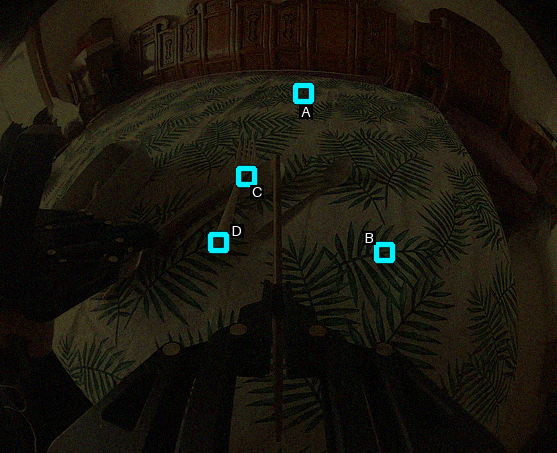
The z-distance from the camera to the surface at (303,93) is 16.2 inches.
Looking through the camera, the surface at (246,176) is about 9.9 inches away.
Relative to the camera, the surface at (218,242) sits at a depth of 7.7 inches.
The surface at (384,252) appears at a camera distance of 7.2 inches.
